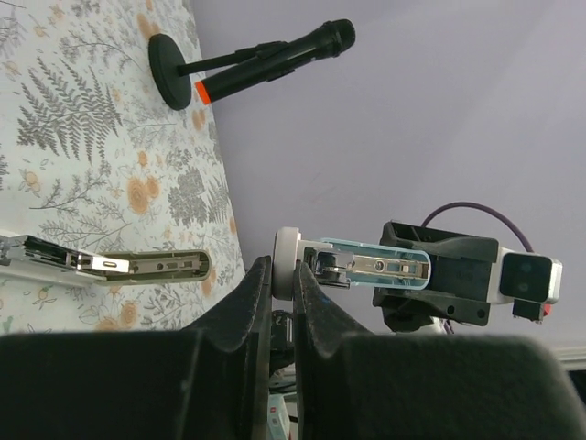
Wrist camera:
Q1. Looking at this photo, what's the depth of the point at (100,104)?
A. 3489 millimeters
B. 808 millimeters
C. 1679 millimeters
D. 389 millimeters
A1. D

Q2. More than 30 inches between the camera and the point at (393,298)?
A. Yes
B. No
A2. B

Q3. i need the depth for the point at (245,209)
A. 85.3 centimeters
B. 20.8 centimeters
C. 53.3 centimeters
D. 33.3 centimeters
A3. A

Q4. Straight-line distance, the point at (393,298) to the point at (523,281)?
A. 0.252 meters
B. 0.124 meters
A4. B

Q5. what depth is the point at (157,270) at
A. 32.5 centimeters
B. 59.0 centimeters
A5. A

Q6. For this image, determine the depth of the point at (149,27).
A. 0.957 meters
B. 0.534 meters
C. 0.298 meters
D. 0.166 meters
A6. B

